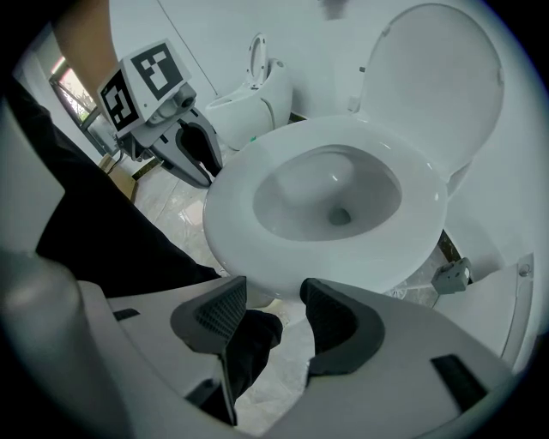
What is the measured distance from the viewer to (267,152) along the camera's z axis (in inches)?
7.82

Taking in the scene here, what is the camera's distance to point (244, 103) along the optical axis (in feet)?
2.159

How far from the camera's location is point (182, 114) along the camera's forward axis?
130 millimetres

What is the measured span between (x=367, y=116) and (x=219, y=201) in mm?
457

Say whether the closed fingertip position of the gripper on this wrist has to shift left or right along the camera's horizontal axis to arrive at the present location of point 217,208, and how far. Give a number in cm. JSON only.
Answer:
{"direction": "left", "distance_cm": 6.7}

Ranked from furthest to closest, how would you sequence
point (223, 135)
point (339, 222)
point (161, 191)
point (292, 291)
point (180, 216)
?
point (161, 191)
point (223, 135)
point (180, 216)
point (339, 222)
point (292, 291)

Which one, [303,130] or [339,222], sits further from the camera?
[339,222]

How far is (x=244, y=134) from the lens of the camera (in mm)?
868

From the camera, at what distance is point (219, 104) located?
2.614 ft

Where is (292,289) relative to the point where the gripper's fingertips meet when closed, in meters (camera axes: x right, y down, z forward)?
(0.023, 0.015, 0.007)

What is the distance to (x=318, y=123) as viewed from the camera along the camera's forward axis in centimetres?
20.4

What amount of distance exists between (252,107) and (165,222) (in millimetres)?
998

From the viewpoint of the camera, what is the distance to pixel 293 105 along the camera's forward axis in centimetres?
101.9

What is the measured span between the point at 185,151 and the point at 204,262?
0.619 m

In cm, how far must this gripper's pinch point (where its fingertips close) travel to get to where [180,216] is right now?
94.1

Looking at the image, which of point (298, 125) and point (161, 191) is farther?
point (161, 191)

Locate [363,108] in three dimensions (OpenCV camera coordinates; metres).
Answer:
(0.260, -0.322, 0.275)

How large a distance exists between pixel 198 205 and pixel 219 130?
22.77 inches

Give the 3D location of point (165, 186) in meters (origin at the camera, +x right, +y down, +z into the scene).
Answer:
(-1.029, -0.287, 0.998)

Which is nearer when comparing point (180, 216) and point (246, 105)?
point (246, 105)

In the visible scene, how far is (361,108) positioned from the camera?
10.97 inches

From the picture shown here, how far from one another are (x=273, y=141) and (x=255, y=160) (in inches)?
2.25

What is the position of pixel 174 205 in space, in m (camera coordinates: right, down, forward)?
(-0.770, -0.089, 0.850)

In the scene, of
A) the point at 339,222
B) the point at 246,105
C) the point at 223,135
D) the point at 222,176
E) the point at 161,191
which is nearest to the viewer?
the point at 222,176

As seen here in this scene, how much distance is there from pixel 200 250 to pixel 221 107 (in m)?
0.887

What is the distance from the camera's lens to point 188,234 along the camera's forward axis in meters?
0.705
